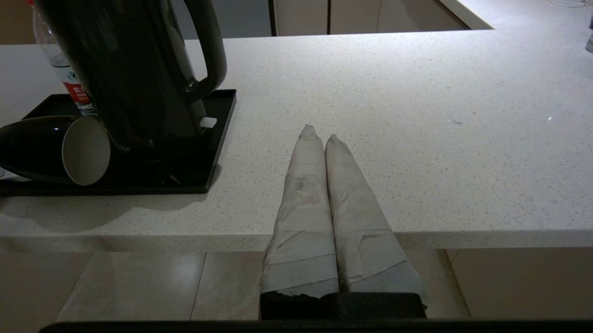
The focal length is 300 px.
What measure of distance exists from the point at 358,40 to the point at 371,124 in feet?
1.092

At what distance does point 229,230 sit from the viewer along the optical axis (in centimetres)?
34.2

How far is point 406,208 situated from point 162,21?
0.347 metres

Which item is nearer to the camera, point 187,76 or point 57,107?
point 187,76

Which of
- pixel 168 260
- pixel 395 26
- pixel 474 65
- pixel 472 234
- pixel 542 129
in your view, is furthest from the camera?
pixel 395 26

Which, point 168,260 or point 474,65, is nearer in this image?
point 474,65

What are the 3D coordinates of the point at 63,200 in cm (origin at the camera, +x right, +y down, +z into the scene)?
(-30.5, 4.2, 38.5)

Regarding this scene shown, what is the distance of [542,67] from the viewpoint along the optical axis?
1.905 ft

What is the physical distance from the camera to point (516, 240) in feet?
1.123

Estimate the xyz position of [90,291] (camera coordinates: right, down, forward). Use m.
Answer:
(-0.795, 0.470, 1.130)

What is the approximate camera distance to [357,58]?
25.08 inches

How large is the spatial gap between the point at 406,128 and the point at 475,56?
1.034ft

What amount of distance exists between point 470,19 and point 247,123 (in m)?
0.746

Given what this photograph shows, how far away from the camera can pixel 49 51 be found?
388 mm

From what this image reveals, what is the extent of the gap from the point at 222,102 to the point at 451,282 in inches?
42.42

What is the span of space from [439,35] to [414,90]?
0.908ft

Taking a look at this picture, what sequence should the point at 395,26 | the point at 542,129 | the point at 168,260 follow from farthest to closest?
the point at 395,26 → the point at 168,260 → the point at 542,129

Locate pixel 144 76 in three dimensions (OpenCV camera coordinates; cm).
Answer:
(-17.5, -10.5, 33.7)

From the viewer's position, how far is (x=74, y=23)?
28.7cm

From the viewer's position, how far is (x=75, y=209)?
374 mm

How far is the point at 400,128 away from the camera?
462 millimetres

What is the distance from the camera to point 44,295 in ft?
3.415

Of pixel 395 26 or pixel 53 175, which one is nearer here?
pixel 53 175
